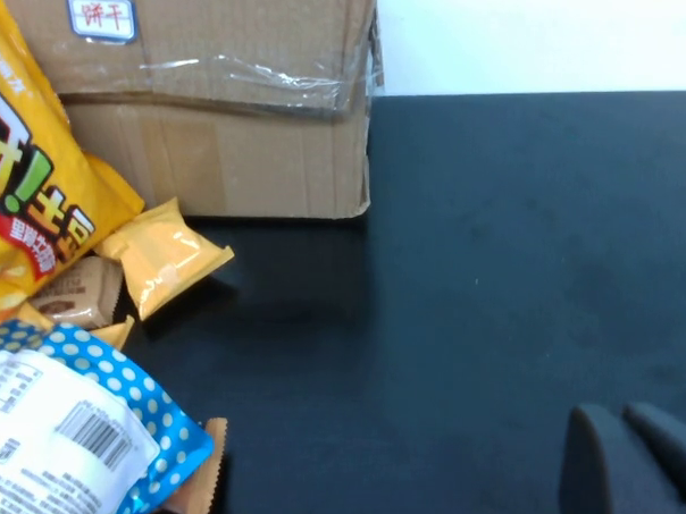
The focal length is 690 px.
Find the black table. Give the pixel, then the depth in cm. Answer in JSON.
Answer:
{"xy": [525, 242], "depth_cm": 48.9}

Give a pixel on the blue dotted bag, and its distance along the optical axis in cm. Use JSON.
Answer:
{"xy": [72, 437], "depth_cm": 29.8}

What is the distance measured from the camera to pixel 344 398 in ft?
1.272

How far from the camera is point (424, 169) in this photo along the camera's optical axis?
0.559 metres

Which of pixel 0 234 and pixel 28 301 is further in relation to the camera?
pixel 28 301

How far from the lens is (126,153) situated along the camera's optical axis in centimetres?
47.2

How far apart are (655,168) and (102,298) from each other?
1.414 ft

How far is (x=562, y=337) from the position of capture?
422mm

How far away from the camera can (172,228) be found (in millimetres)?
456

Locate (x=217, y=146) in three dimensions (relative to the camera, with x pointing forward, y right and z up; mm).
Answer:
(465, -84, 74)

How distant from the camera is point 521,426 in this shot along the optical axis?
1.223 ft

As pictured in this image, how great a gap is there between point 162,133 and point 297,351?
172 mm

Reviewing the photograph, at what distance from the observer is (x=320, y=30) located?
399mm

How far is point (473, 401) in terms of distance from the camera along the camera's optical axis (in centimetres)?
38.6

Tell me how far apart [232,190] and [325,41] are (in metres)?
0.136

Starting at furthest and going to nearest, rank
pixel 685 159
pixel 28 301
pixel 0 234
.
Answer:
pixel 685 159, pixel 28 301, pixel 0 234

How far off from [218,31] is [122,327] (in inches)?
7.14

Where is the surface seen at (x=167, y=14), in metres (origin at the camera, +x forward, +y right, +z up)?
(0.400, -0.100, 0.139)

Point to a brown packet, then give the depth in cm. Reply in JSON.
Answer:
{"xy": [76, 291], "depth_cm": 43.7}
